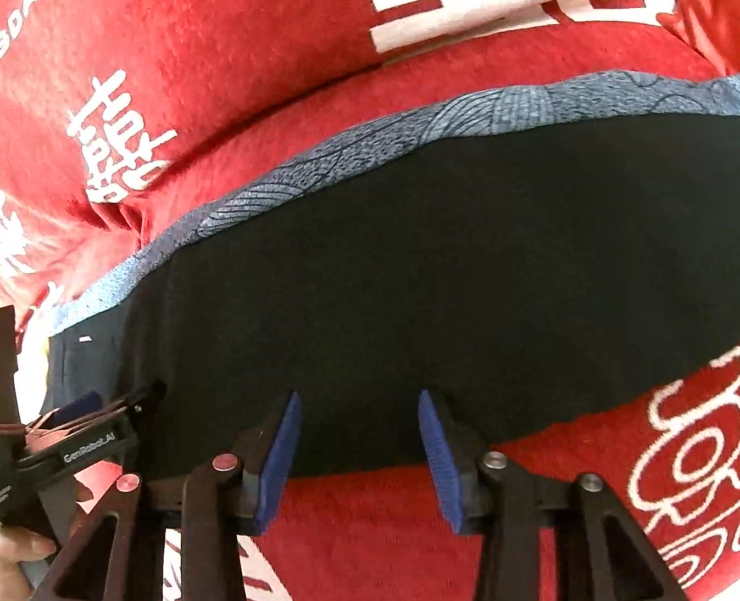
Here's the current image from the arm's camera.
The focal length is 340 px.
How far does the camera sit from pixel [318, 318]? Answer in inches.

approximately 6.5 inches

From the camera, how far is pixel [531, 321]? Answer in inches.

approximately 5.1 inches

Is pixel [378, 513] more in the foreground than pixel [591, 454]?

no

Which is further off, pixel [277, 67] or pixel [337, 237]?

pixel [277, 67]

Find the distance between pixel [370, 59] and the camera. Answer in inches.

approximately 8.2 inches

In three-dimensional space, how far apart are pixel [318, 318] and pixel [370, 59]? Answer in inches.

approximately 7.8 inches

